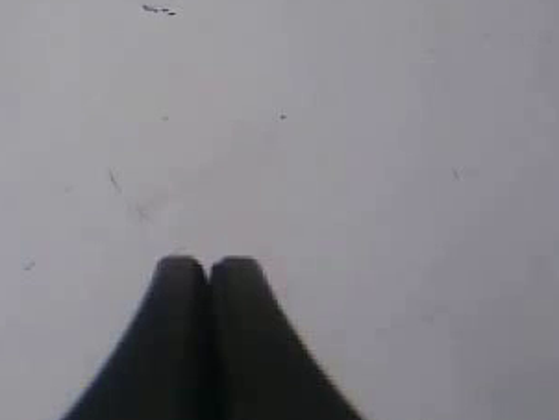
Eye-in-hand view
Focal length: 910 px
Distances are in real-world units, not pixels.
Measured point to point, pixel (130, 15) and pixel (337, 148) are 10 cm apart.
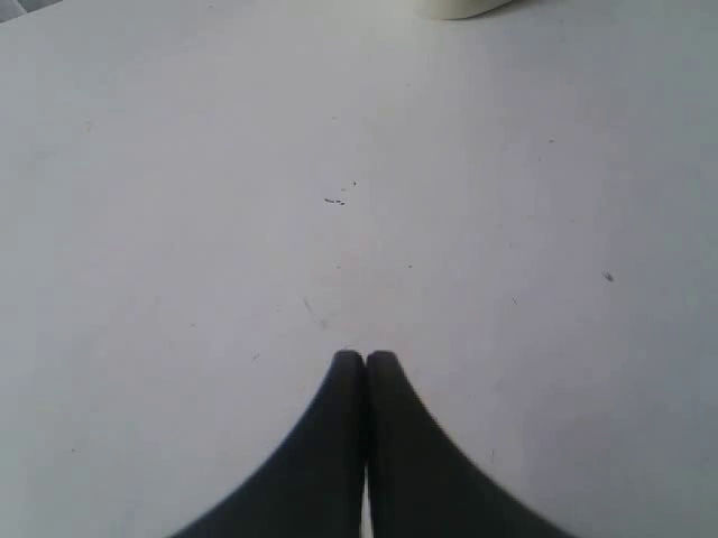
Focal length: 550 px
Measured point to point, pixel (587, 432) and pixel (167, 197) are 27 cm apart.
